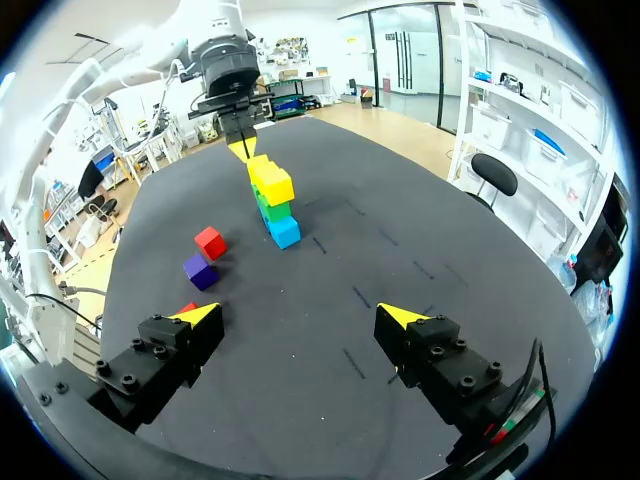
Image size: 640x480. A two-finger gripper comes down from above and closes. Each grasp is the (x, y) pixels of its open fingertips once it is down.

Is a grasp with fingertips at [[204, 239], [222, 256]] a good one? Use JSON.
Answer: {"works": true}

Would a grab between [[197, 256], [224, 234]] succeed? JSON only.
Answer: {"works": true}

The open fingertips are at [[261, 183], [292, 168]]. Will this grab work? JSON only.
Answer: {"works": false, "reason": "finger_hits_object"}

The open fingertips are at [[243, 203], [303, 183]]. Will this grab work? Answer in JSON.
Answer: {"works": true}

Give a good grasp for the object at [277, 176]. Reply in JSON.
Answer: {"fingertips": [[241, 191], [301, 185]]}

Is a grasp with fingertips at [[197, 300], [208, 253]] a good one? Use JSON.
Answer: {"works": false, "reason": "blocked"}

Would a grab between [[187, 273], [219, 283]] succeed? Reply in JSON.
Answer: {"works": true}

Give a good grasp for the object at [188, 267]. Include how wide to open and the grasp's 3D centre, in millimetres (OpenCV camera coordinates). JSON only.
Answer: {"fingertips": [[187, 286], [219, 264]], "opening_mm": 53, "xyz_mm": [-133, 55, 247]}

